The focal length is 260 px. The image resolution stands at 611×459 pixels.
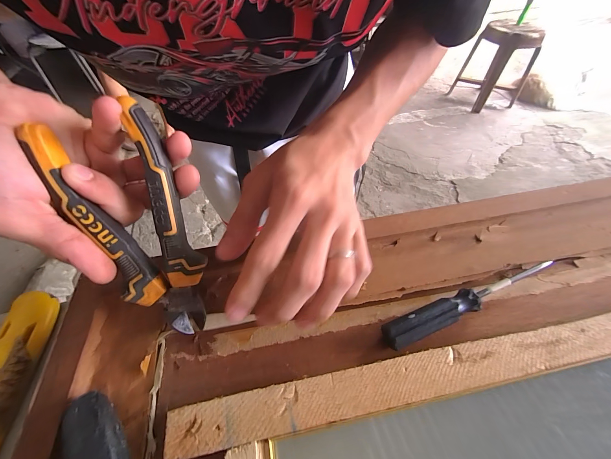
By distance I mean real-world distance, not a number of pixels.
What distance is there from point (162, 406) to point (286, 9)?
0.26 metres

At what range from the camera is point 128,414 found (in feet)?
0.52

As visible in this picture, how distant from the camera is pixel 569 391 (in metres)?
0.28

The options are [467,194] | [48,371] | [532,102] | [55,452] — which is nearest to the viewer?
[55,452]

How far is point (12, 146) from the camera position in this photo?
0.446ft

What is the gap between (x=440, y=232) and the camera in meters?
0.23

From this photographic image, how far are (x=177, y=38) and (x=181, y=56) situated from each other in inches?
0.76

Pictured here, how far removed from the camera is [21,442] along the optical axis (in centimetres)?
14.2

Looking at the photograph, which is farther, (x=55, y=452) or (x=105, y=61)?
(x=105, y=61)

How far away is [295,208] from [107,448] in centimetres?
15.5

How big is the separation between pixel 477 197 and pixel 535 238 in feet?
4.18

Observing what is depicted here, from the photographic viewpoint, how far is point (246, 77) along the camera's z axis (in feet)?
0.81

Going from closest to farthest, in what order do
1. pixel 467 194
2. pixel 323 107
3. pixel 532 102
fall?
pixel 323 107, pixel 467 194, pixel 532 102

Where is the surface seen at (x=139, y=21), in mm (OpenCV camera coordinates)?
(-105, -131, 164)

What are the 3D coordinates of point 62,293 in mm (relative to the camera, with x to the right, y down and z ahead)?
(-977, 257, 1047)

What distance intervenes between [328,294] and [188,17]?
19.0 cm

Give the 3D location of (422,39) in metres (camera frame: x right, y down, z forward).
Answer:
(0.104, -0.168, 0.230)

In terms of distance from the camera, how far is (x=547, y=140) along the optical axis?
5.463 ft

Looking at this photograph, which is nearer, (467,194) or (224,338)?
(224,338)

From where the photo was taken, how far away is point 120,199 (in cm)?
16.2

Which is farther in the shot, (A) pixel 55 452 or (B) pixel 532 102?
(B) pixel 532 102

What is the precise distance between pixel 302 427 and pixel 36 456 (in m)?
0.14

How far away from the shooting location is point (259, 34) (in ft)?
0.59
